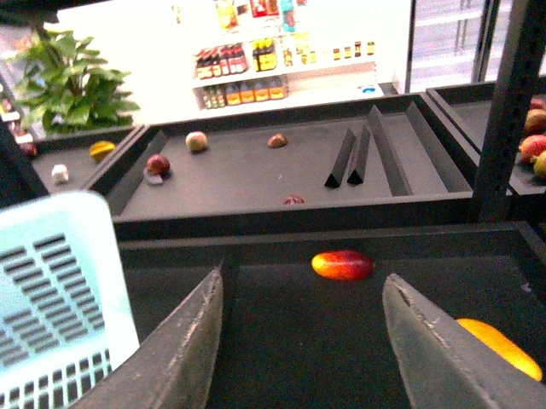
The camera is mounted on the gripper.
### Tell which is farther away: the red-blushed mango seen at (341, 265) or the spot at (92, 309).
The red-blushed mango seen at (341, 265).

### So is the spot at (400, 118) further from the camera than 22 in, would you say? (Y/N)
Y.

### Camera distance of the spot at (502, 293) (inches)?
24.6 in.

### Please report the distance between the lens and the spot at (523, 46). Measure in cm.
51.2 cm.

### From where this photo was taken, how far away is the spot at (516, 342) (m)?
0.546 m.

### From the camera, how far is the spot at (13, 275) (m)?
0.328 m.

